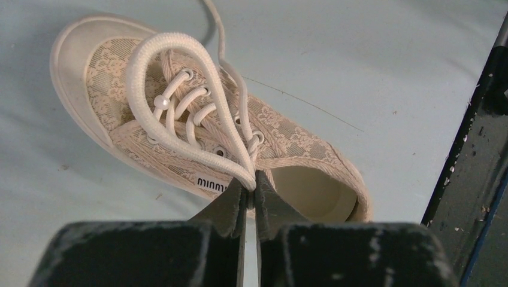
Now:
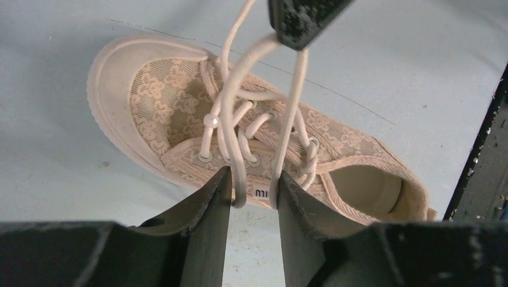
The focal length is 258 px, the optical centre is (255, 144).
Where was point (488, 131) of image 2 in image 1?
[465, 139]
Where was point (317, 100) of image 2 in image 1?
[279, 106]
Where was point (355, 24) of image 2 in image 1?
[318, 30]
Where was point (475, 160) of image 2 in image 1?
[452, 169]
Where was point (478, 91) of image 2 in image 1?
[453, 97]
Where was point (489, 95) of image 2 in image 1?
[464, 101]
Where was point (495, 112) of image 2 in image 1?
[472, 118]
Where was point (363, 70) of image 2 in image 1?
[327, 76]
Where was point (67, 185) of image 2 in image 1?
[26, 187]
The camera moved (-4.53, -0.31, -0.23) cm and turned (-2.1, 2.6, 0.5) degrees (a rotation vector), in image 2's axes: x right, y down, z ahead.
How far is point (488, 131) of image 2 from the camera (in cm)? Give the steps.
Match in image 1: (465, 139)
Lens distortion: small
Corrected for the turn = (465, 139) rotated by (2.1, -2.6, -0.5) degrees = (446, 128)
Shift in x = 446 − 488 = -42 px
Pixels from centre = 446 − 255 = 191 px
Depth = (focal length × move right − pixels from centre × move ahead) ÷ shift = (258 × (-4.53) − 191 × (-0.23)) ÷ (-42) = (-1168.74 − (-43.93)) ÷ (-42) = -1124.81 ÷ (-42) = 26.8 cm
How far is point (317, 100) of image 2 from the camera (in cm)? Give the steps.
Match in image 1: (279, 106)
Lens distortion: small
Corrected for the turn = (279, 106) rotated by (2.1, -2.6, -0.5) degrees = (267, 96)
Shift in x = 267 − 317 = -50 px
Pixels from centre = 267 − 255 = 12 px
Depth = (focal length × move right − pixels from centre × move ahead) ÷ shift = (258 × (-4.53) − 12 × (-0.23)) ÷ (-50) = (-1168.74 − (-2.76)) ÷ (-50) = -1165.98 ÷ (-50) = 23.3 cm
